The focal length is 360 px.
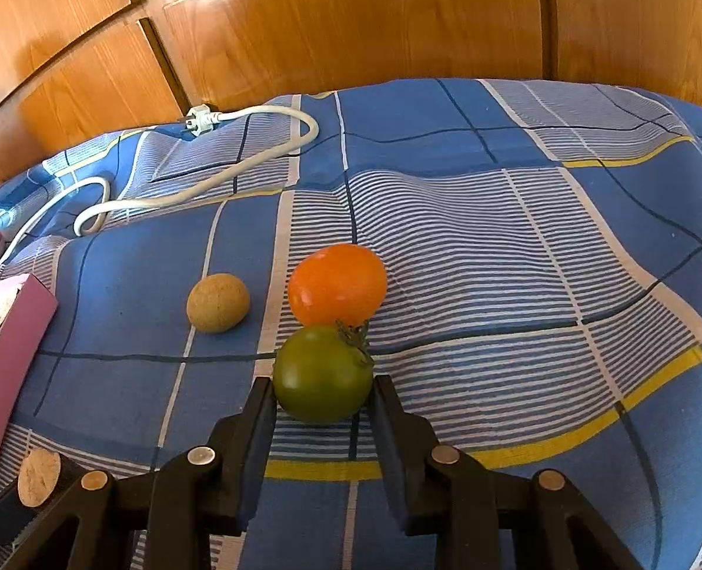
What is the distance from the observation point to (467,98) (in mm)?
255

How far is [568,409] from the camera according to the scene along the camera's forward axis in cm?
10.4

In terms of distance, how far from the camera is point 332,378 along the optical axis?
10.4 cm

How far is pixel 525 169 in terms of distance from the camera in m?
0.19

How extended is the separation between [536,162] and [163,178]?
264mm

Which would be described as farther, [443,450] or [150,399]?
[150,399]

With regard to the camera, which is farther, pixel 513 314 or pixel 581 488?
pixel 513 314

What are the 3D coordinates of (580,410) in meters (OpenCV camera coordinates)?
(0.081, 0.043, 0.102)

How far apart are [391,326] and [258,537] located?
92 millimetres

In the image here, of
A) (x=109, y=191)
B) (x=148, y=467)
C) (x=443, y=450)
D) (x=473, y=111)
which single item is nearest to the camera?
(x=443, y=450)

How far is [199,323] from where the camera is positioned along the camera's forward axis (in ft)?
0.48

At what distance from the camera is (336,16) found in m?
0.26

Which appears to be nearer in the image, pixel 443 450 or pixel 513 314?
pixel 443 450

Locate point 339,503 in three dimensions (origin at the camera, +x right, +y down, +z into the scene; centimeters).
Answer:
(-0.2, 6.9, 9.9)

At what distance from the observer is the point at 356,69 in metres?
0.30

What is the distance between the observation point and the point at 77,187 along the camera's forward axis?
0.30 m

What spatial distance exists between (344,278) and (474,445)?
0.07m

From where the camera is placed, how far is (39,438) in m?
0.12

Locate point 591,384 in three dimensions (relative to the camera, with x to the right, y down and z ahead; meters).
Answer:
(0.088, 0.035, 0.107)

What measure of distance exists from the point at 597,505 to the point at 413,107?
0.891ft

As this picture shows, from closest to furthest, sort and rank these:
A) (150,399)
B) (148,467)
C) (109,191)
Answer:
(148,467), (150,399), (109,191)

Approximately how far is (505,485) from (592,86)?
0.38 m

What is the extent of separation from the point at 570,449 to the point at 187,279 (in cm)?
18.7
